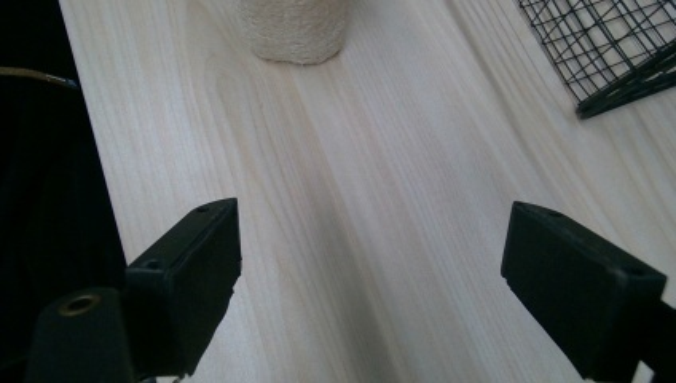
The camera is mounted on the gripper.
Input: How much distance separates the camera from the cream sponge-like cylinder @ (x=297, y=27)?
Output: ~16 cm
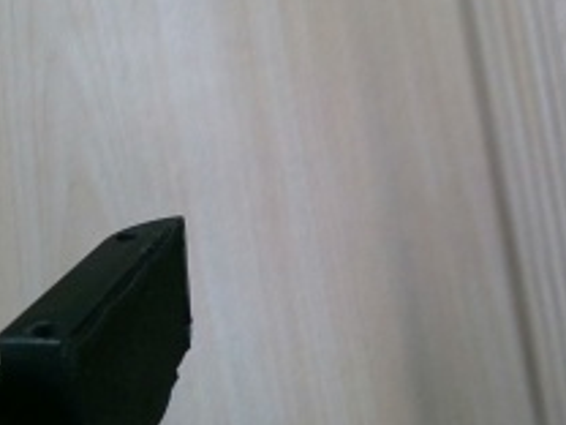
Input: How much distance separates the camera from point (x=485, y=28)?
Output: ~19 cm
